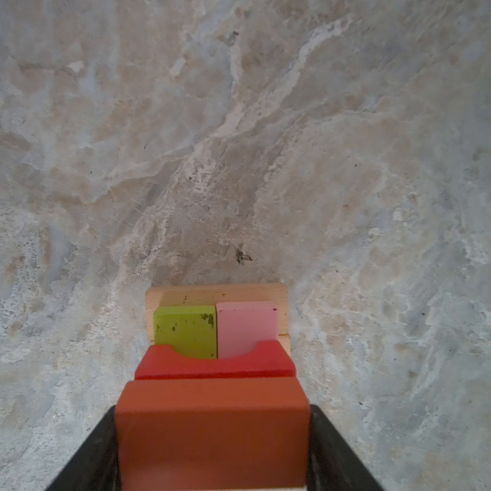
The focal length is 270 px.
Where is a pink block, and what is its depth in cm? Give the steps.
Location: (246, 324)
Endpoints: (218, 330), (277, 328)
Apparent span = √((277 − 218)² + (330 − 328)²) = 59 px
True span ≈ 2.8 cm
Depth = focal length × true span / apparent span = 270 × 2.8 / 59 = 12.8 cm
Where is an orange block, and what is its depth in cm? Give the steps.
Location: (206, 433)
Endpoints: (117, 435), (308, 431)
Apparent span = √((308 − 117)² + (435 − 431)²) = 191 px
True span ≈ 5.2 cm
Depth = focal length × true span / apparent span = 270 × 5.2 / 191 = 7.4 cm
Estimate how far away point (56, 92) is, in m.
0.15
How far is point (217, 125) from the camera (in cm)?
15.2
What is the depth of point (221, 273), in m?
0.16
